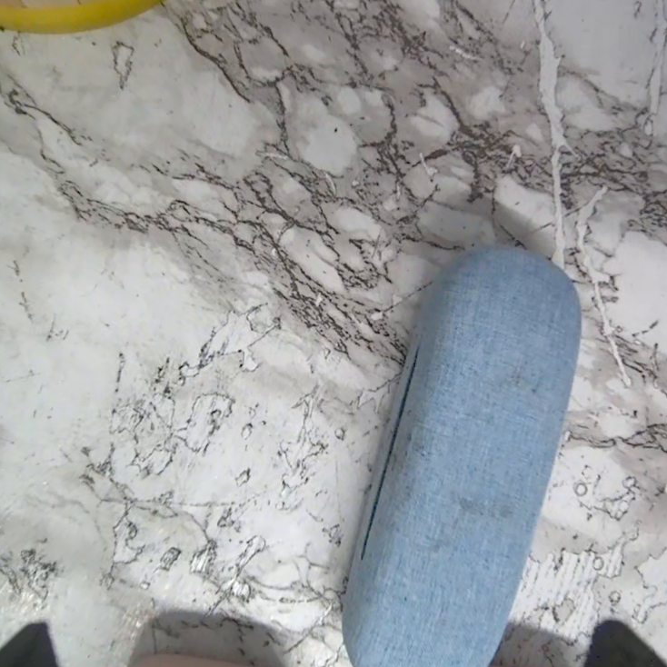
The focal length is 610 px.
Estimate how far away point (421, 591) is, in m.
0.207
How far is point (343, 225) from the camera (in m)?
0.239
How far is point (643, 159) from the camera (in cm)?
25.3
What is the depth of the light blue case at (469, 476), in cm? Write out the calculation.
Real size ≈ 6.0 cm
Opposite edges: (382, 452), (543, 498)
Size in pixels = √((543 − 382)² + (498 − 452)²) = 167 px
Distance = focal length × real size / size in pixels = 610 × 6.0 / 167 = 21.9 cm
